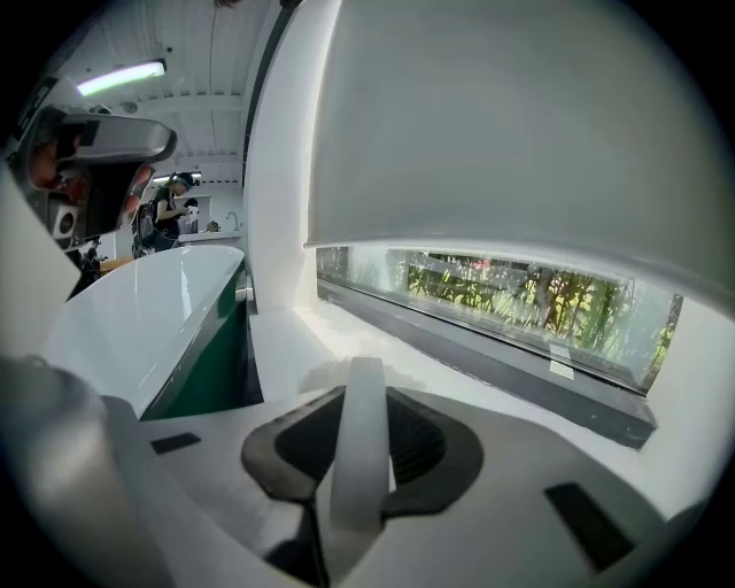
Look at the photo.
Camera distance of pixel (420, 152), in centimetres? I'd estimate 16.6 centimetres.
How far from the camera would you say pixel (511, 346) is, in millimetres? I'd say 240 millimetres.
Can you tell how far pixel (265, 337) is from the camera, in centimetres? 34.5 centimetres, roughly.
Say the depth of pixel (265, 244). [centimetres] It's roughly 44.5 centimetres from the lens.
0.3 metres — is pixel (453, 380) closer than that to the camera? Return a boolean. true
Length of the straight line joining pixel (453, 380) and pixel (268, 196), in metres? Looks like 0.602 metres.
